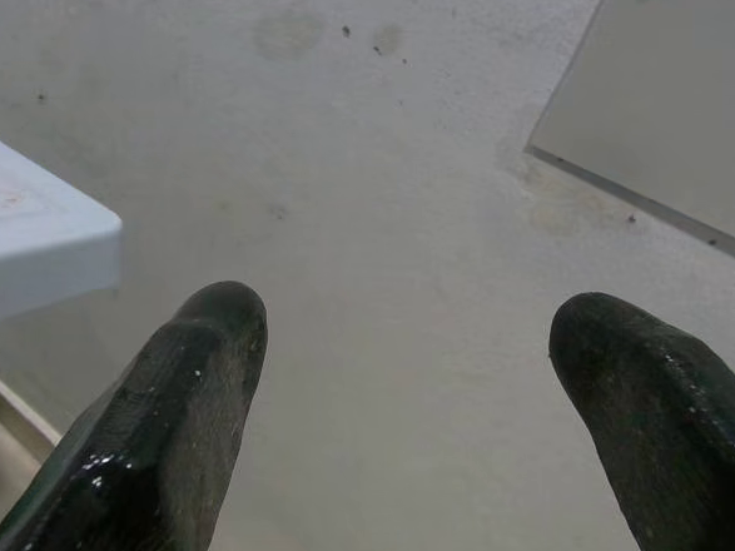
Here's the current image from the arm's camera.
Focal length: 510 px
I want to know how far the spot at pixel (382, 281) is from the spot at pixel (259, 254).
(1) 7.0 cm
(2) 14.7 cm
(2) 14.7 cm
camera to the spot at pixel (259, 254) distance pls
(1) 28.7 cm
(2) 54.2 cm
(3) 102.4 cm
(2) 54.2 cm
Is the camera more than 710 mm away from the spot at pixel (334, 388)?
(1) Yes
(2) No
(2) No
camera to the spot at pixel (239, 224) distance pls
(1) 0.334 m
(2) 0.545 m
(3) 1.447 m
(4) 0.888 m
(2) 0.545 m
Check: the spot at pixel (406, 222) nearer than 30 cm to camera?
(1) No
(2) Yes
(1) No
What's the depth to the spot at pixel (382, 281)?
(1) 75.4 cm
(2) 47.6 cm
(2) 47.6 cm
